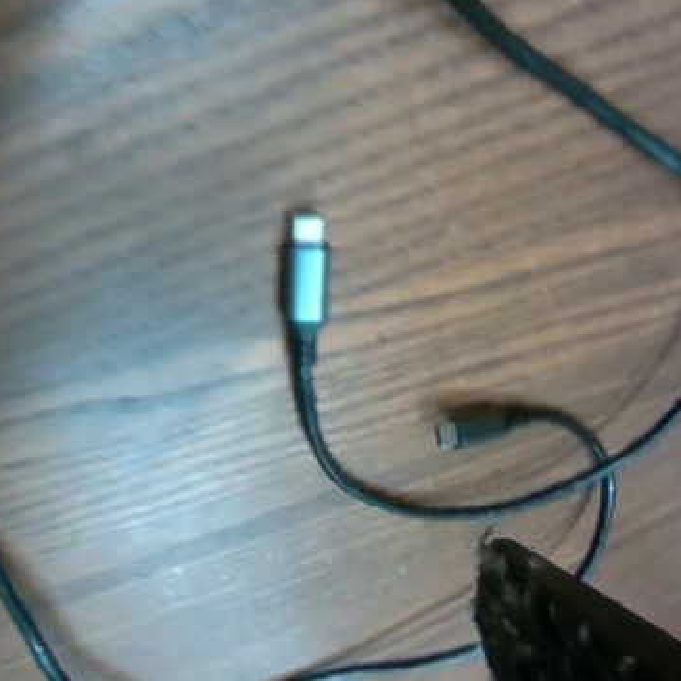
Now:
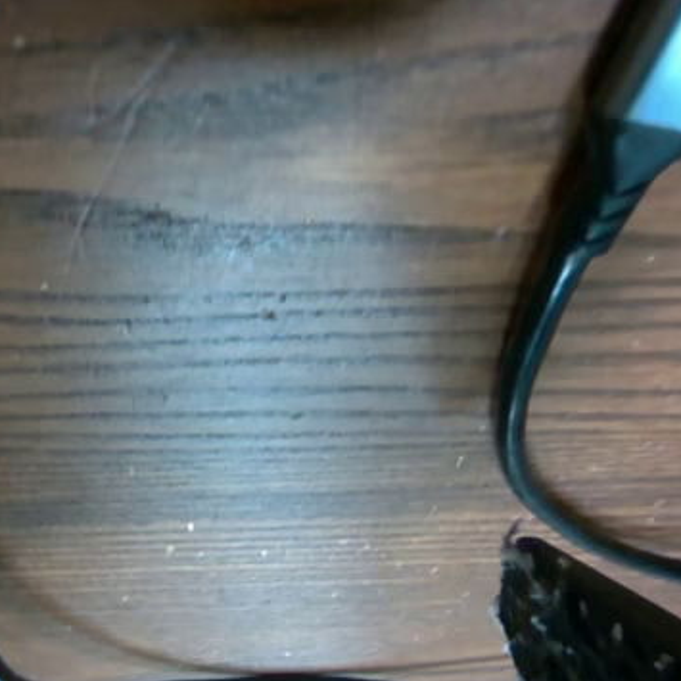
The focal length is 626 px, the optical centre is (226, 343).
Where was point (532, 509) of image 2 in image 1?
[361, 499]
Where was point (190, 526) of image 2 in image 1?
[177, 570]
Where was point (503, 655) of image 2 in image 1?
[407, 618]
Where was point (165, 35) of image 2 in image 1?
[119, 336]
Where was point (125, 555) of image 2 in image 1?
[141, 605]
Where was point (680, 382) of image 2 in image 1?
[392, 409]
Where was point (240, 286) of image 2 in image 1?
[170, 422]
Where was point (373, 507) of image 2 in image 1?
[275, 525]
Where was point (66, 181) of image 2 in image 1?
[86, 397]
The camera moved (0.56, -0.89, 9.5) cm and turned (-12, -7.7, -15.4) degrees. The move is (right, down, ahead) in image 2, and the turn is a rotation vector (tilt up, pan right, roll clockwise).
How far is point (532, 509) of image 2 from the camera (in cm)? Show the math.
Match in image 1: (361, 499)
Lens distortion: small
With the camera's turn undone = (361, 499) rotated by (12, 7.7, 15.4) degrees = (415, 410)
Shift in x = 415 − 532 = -117 px
Pixels from centre = 415 − 226 = 189 px
Depth = (focal length × move right − pixels from centre × move ahead) / shift = (626 × 0.56 − 189 × 9.5) / (-117) = (350.56 − 1795.5) / (-117) = -1444.94 / (-117) = 12.3 cm
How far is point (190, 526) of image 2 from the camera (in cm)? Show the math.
Match in image 1: (177, 570)
Lens distortion: small
With the camera's turn undone = (177, 570) rotated by (12, 7.7, 15.4) degrees = (223, 422)
Shift in y = 422 − 526 = -104 px
Pixels from centre = 422 − 343 = 79 px
Depth = (focal length × move down − pixels from centre × move ahead) / shift = (626 × (-0.89) − 79 × 9.5) / (-104) = (-557.14 − 750.5) / (-104) = -1307.64 / (-104) = 12.6 cm
